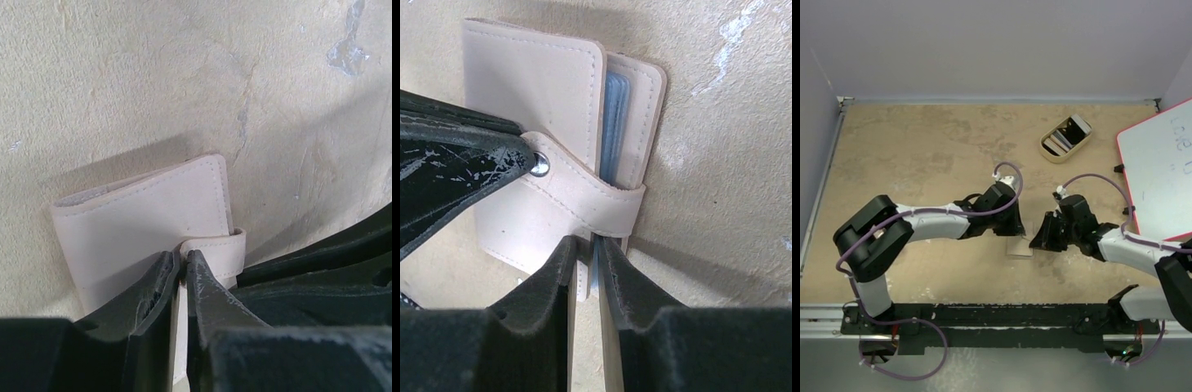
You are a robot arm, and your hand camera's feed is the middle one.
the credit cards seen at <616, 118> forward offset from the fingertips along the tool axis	2 cm
